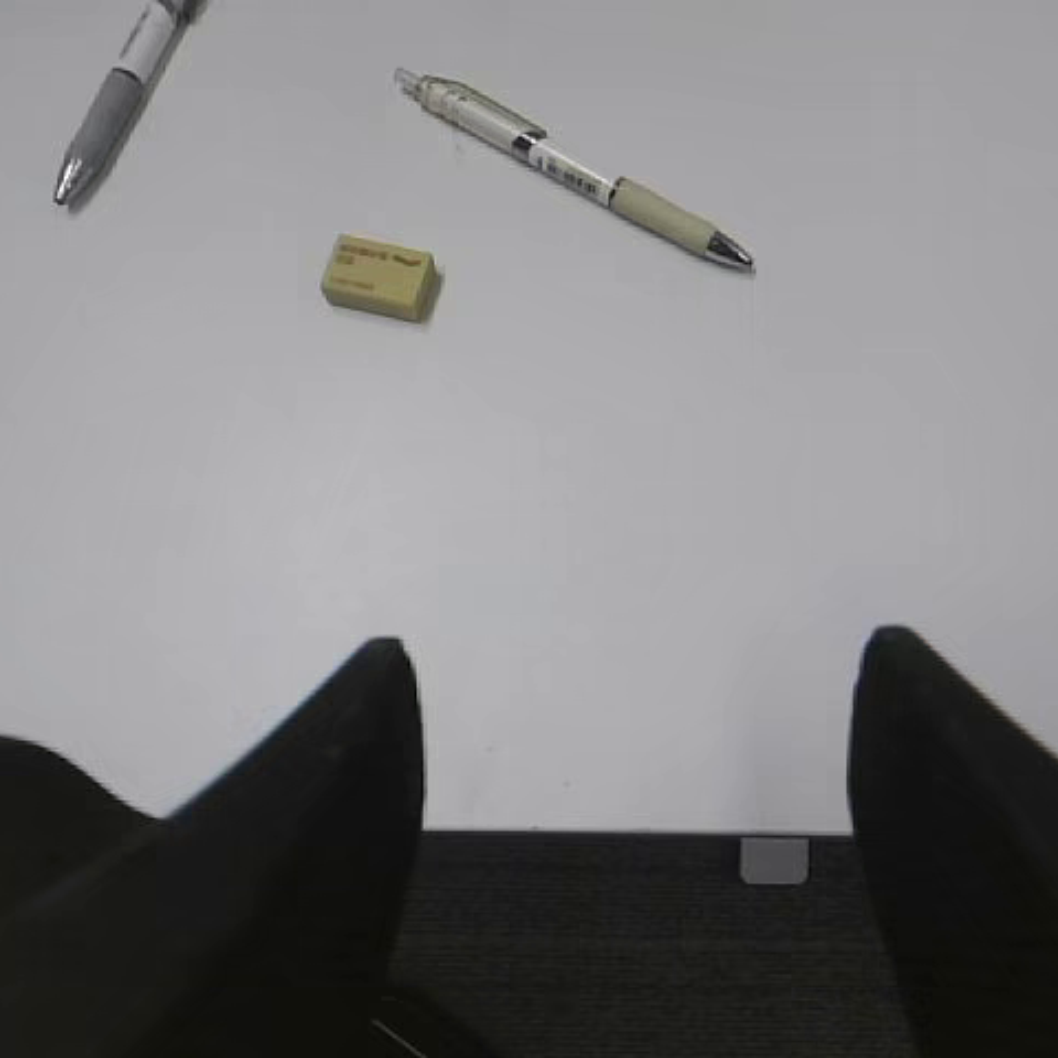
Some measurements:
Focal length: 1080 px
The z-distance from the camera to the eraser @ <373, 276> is 353 millimetres.
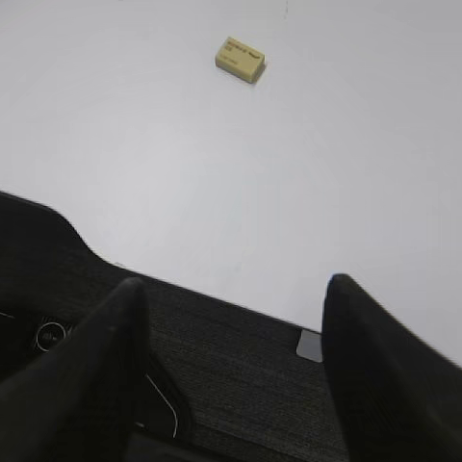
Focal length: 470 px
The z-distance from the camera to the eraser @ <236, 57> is 351 millimetres.
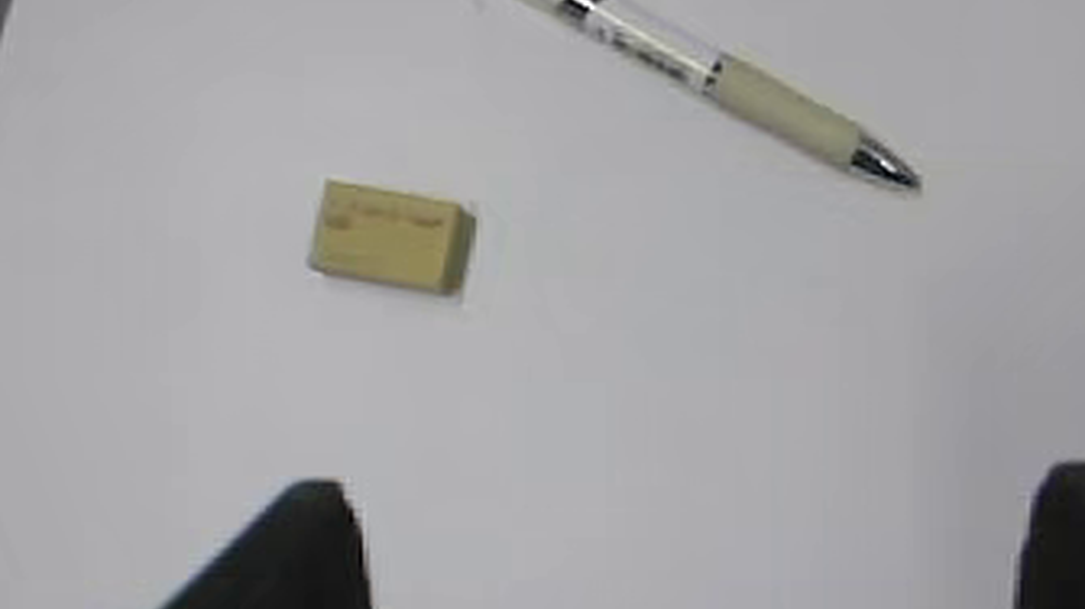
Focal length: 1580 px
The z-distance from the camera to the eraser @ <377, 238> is 367 millimetres.
